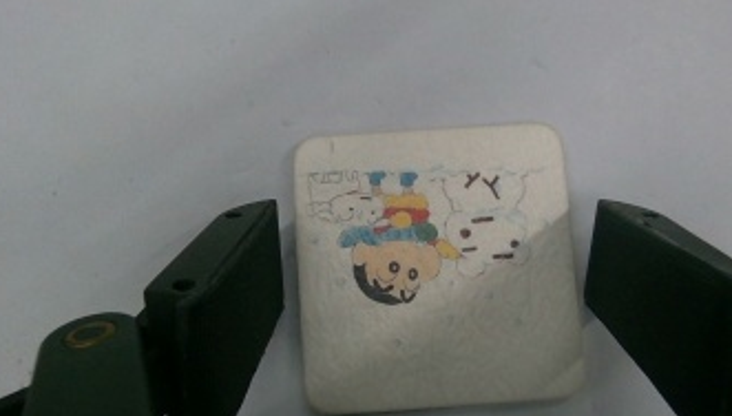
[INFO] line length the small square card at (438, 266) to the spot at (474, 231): 1.1 centimeters.
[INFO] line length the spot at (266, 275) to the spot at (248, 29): 6.5 centimeters.
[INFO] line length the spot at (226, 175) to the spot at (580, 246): 8.0 centimeters.
